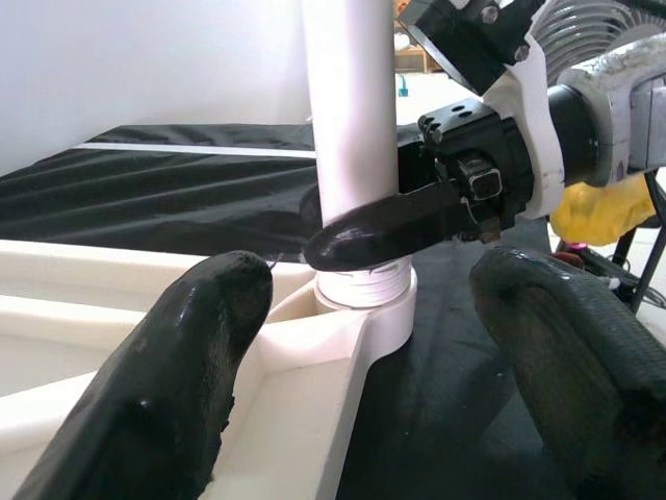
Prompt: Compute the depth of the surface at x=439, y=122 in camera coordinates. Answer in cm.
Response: Roughly 18.6 cm

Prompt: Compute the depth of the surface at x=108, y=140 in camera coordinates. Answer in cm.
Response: Roughly 80.2 cm

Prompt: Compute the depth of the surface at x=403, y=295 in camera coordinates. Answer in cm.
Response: Roughly 23.0 cm

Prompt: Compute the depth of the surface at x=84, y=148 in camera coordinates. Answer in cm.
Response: Roughly 78.1 cm

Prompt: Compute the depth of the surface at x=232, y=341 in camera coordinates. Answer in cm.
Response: Roughly 8.1 cm

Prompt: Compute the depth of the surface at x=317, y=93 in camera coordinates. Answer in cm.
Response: Roughly 18.4 cm

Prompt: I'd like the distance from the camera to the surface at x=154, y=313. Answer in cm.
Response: Roughly 7.0 cm

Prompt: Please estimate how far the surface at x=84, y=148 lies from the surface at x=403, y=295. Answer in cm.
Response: Roughly 77.8 cm

